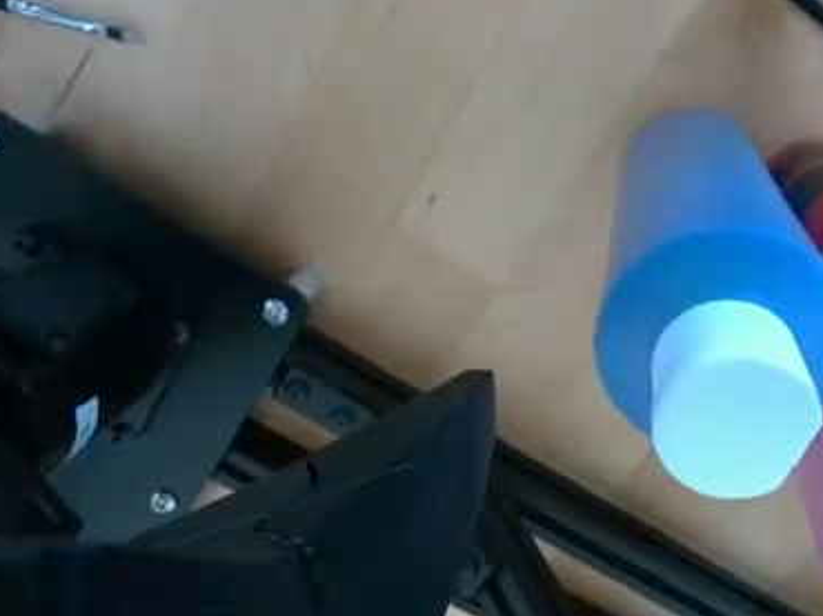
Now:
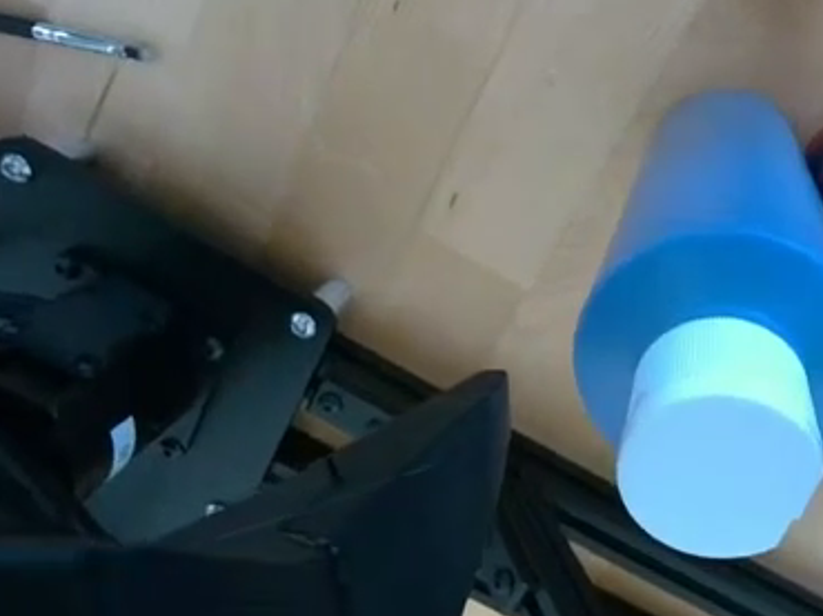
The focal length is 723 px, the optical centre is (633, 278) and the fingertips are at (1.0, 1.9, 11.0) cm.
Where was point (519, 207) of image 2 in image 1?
[496, 208]
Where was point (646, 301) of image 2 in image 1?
[665, 285]
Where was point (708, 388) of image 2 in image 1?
[734, 353]
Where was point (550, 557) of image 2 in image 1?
[514, 545]
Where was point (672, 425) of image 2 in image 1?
[701, 384]
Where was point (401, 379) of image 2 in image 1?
[367, 370]
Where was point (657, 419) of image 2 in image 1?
[688, 379]
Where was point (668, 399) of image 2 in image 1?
[698, 361]
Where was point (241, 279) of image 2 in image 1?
[213, 263]
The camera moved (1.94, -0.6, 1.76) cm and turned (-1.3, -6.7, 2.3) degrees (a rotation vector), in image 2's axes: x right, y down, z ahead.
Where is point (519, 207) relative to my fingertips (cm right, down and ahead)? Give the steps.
In image 1: (496, 208)
Lens distortion: small
With the camera's turn undone = (496, 208) rotated by (1.3, 6.7, -2.3) degrees = (579, 196)
Shift in x = 579 − 519 = 60 px
Pixels from centre = 579 − 633 = -54 px
Depth = (focal length × move right − pixels from centre × move ahead) / shift = (723 × 1.94 − (-54) × 1.76) / 60 = (1402.62 − (-95.04)) / 60 = 1497.66 / 60 = 25.0 cm
Right of the camera = (x − centre x) × depth / focal length = (519 − 633) × 25.0 / 723 = -3.9 cm
Down from the camera = (y − centre y) × depth / focal length = (207 − 278) × 25.0 / 723 = -2.5 cm
Offset = (right, down, depth) − fingertips = (-3.9, -2.5, 25.0) − (1.0, 1.9, 11.0) = (-4.9, -4.4, 14.0) cm
Between the fingers? no
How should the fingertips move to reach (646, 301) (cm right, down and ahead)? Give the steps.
In image 1: (665, 285)
Lens distortion: small
With the camera's turn undone = (665, 285) rotated by (1.3, 6.7, -2.3) degrees = (750, 266)
Shift in x = 750 − 646 = 104 px
Pixels from centre = 750 − 633 = 117 px
Depth = (focal length × move right − pixels from centre × move ahead) / shift = (723 × 1.94 − 117 × 1.76) / 104 = (1402.62 − 205.92) / 104 = 1196.7 / 104 = 11.5 cm
Right of the camera = (x − centre x) × depth / focal length = (646 − 633) × 11.5 / 723 = 0.2 cm
Down from the camera = (y − centre y) × depth / focal length = (301 − 278) × 11.5 / 723 = 0.4 cm
Offset = (right, down, depth) − fingertips = (0.2, 0.4, 11.5) − (1.0, 1.9, 11.0) = (-0.8, -1.5, 0.5) cm
Between the fingers? maybe
